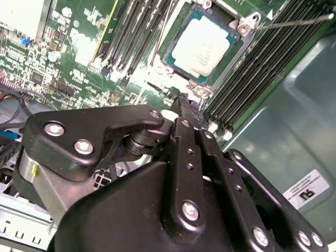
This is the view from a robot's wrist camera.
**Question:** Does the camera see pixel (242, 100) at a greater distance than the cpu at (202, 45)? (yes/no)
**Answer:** Yes.

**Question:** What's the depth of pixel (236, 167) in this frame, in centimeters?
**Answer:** About 10.0 centimeters.

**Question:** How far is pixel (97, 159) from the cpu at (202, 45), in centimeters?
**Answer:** About 15.6 centimeters.

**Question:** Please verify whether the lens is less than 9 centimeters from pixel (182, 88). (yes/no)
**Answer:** No.

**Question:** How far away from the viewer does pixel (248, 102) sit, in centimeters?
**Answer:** About 22.3 centimeters.

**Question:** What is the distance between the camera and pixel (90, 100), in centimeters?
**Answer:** About 23.3 centimeters.

